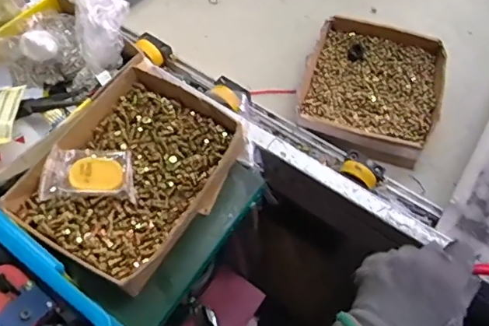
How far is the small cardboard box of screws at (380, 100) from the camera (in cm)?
70.8
